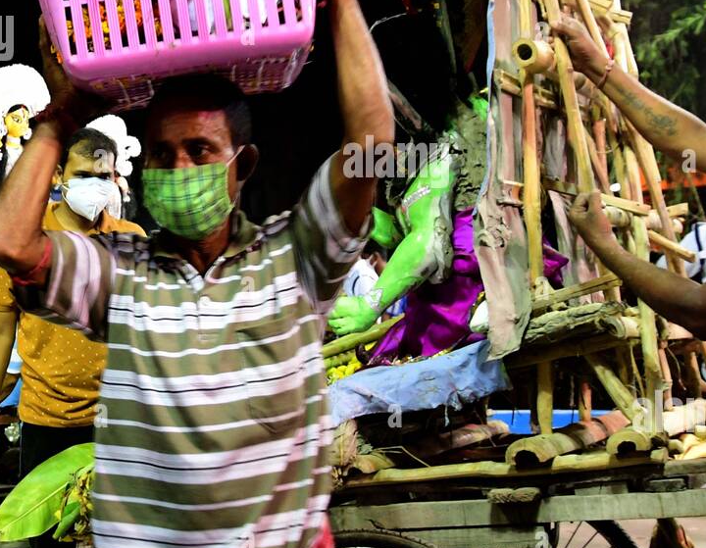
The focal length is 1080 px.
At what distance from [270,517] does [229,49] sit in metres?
0.82

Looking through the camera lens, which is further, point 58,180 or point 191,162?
point 58,180

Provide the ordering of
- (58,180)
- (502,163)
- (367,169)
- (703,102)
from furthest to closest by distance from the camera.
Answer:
(703,102) > (58,180) > (502,163) > (367,169)

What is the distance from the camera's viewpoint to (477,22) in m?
3.66

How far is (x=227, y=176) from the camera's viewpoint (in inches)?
78.4

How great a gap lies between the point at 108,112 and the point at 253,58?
1.05ft

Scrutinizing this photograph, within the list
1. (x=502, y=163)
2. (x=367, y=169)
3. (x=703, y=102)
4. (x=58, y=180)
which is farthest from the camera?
(x=703, y=102)

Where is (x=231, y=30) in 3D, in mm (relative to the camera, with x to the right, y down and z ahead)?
(-216, -433, 1909)

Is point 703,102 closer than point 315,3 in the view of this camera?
No

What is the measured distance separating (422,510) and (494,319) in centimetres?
56

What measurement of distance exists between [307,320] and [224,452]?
28 centimetres

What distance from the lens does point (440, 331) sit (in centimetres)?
339

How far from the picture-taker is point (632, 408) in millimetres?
2787

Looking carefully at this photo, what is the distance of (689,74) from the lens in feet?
20.4

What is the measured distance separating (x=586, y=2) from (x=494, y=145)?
637 millimetres

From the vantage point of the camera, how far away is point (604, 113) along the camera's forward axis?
10.8 ft

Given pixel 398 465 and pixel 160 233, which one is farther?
pixel 398 465

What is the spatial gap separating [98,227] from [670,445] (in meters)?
1.74

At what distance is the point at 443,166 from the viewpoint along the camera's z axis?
11.0 feet

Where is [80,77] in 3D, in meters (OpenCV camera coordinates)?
(-0.48, -0.35, 1.92)

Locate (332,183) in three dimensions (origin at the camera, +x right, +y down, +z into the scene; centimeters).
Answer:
(-4, -16, 193)

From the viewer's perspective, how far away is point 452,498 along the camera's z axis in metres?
3.01

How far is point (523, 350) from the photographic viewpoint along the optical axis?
287cm
